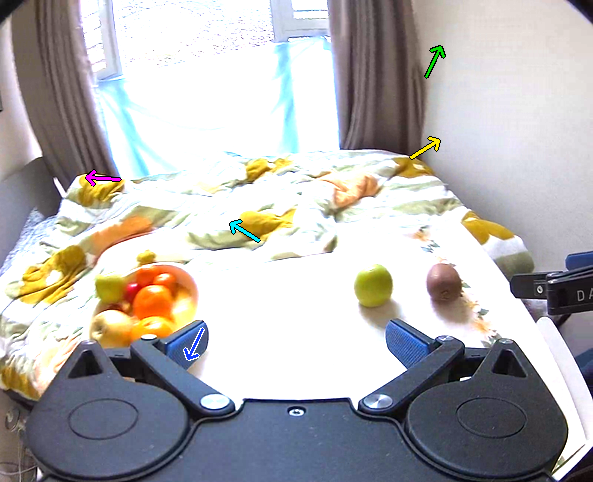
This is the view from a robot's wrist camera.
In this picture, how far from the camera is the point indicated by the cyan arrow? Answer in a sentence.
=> The picture puts the point indicated by the cyan arrow at a depth of 0.76 m.
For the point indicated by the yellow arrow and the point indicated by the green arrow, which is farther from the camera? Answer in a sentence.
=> Between the point indicated by the yellow arrow and the point indicated by the green arrow, the object deeper in the scene is the point indicated by the yellow arrow.
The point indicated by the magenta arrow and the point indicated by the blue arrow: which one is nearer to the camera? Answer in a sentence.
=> Comparing how far the point indicated by the magenta arrow and the point indicated by the blue arrow are from the camera, the nearer is the point indicated by the blue arrow.
